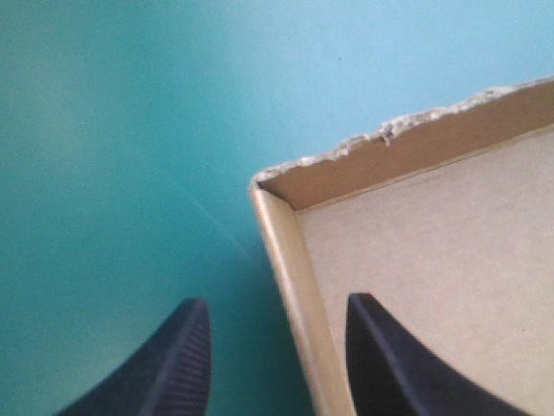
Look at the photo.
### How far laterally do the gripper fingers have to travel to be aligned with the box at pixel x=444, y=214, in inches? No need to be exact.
3 in right

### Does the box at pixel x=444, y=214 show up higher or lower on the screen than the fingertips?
higher

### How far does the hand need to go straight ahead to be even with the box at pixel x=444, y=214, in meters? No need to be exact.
0.10 m

